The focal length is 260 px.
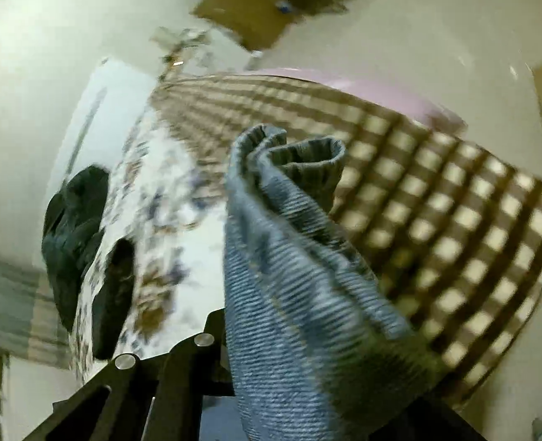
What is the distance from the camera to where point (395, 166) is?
187 millimetres

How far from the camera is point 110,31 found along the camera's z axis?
3.679 feet

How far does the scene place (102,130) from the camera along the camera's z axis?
1.40 metres

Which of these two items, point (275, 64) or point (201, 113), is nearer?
point (201, 113)

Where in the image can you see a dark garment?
[76,232]

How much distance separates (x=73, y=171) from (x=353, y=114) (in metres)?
1.90

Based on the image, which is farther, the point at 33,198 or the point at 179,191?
the point at 33,198

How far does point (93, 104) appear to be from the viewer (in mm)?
1290

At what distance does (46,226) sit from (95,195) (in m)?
0.40

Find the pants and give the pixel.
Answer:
[297,273]

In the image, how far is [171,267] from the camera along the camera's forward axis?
0.36 m

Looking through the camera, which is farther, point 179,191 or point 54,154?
point 54,154

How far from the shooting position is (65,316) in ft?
3.54

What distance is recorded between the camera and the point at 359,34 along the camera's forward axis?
90.8 cm

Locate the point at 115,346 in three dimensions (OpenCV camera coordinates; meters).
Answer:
(-0.348, 0.289, 0.452)

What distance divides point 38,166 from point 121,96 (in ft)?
2.69

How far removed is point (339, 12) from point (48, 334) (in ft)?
9.28

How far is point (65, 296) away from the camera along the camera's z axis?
104.9 cm

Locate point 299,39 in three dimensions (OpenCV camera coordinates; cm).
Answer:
(18.4, -104.5, 122.0)
